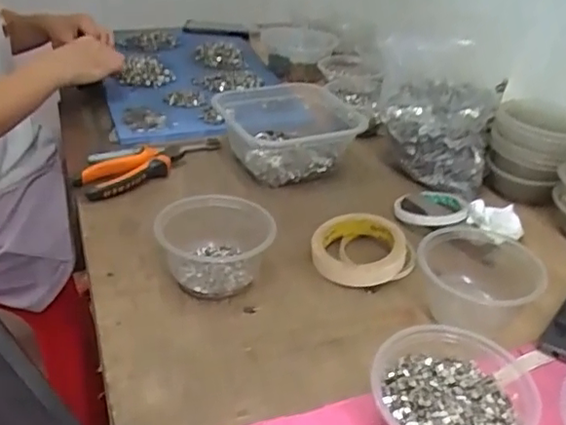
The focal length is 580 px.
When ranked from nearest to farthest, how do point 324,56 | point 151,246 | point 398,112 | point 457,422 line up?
point 457,422, point 151,246, point 398,112, point 324,56

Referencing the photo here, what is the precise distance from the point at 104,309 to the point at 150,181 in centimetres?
22.6

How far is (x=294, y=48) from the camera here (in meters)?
1.033

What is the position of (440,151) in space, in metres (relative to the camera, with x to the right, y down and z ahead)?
(0.202, -0.078, 0.743)

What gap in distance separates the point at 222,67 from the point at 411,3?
0.395 m

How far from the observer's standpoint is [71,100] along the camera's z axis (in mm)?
937

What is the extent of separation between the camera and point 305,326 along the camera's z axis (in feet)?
1.775

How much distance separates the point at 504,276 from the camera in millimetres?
600

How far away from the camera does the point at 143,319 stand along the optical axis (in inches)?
21.05

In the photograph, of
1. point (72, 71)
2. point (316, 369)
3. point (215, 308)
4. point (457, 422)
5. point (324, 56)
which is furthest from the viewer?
point (324, 56)

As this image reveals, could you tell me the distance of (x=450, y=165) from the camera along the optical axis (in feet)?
2.441

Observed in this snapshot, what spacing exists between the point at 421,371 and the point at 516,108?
0.464 meters

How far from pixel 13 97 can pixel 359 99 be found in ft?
1.640

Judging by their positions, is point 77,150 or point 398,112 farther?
point 77,150

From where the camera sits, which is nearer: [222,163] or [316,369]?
[316,369]

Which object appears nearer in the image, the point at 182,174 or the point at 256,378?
the point at 256,378

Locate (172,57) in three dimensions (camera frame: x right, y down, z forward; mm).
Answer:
(-216, -305, 1144)

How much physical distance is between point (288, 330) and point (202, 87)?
1.922 feet

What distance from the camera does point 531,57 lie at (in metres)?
0.794

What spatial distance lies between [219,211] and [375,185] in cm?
27.2

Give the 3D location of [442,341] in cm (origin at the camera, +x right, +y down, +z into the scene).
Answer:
(12.3, 10.0, 44.9)

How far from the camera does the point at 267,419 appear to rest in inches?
17.54

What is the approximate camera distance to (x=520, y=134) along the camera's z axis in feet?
2.308
